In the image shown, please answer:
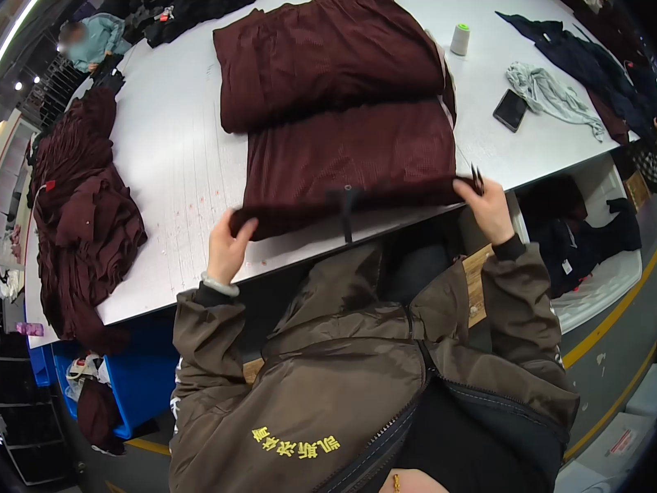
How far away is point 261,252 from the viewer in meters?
0.484

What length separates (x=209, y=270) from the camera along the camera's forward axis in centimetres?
36.3

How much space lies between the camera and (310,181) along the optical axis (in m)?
0.468

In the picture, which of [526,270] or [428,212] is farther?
[428,212]

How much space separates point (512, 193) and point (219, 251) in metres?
0.790

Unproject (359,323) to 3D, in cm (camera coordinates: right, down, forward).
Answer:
(5.3, 12.8, 40.8)

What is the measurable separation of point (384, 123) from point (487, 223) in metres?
0.303

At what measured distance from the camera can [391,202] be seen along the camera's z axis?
1.296ft

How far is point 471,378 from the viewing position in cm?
20.9

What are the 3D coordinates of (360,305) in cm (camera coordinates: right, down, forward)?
(6.2, 11.5, 48.4)

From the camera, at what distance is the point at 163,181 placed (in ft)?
1.919

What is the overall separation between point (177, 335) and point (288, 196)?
319mm

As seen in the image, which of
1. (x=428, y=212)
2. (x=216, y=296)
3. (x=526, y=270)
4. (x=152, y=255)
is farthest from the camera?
(x=152, y=255)

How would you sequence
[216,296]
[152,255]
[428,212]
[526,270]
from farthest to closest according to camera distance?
[152,255]
[428,212]
[216,296]
[526,270]

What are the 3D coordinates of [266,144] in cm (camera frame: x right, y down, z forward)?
(-13.6, -22.8, 52.0)

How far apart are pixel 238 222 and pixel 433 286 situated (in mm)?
406

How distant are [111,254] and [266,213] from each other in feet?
1.710

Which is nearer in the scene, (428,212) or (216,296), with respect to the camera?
(216,296)

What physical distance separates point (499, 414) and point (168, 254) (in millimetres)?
675

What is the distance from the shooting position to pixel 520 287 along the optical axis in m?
0.286

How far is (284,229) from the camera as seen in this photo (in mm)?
408

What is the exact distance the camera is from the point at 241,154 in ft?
1.800
